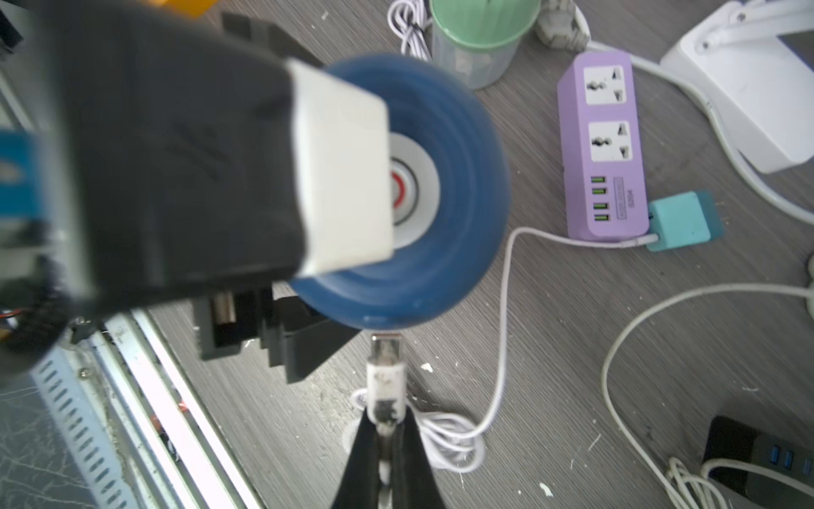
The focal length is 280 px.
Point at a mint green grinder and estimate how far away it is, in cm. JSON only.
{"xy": [480, 35], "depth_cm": 22.0}
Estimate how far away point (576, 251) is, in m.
0.265
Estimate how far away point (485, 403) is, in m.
0.256
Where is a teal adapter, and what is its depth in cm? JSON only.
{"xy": [683, 221], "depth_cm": 23.4}
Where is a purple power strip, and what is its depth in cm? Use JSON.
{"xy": [601, 149], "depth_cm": 24.3}
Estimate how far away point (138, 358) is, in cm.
29.4
